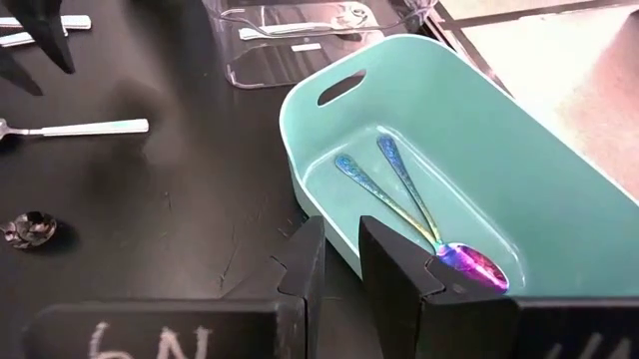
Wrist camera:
the spot at pixel (463, 238) depth estimate: 33.8 cm.
depth at the spot at pixel (352, 46): 44.5 cm.
the spot at pixel (98, 208) depth (from camera): 30.7 cm.
measured distance the spot at pixel (557, 165) to the spot at pixel (98, 208): 41.6 cm.
depth at the spot at pixel (369, 223): 9.8 cm.
